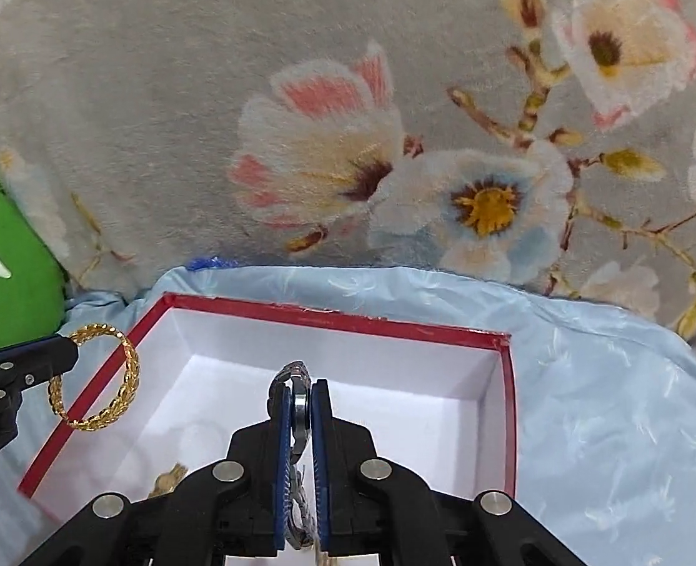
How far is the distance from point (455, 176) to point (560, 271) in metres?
0.182

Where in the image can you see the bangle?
[125,386]

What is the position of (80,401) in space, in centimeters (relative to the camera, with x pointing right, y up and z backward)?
(-21.7, -9.7, -25.1)

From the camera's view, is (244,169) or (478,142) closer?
(478,142)

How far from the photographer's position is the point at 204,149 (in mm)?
353

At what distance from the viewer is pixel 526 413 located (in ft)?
1.083

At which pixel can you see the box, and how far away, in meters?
[336, 317], 0.320 meters

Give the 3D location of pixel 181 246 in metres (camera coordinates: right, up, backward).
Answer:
(-0.207, 0.047, -0.452)

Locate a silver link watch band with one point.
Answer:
(297, 411)

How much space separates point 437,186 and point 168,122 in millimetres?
271

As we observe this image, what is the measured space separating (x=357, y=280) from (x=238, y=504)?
1.180 feet

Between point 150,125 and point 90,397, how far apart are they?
27.0cm

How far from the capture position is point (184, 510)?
57mm

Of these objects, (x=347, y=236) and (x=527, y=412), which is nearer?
(x=527, y=412)

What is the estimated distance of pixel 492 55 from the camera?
258 mm

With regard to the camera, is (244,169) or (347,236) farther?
(347,236)

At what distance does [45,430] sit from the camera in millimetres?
314

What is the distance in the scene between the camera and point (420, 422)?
0.330 meters

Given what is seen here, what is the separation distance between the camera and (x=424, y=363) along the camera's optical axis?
323 millimetres

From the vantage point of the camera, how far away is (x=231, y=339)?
372 mm
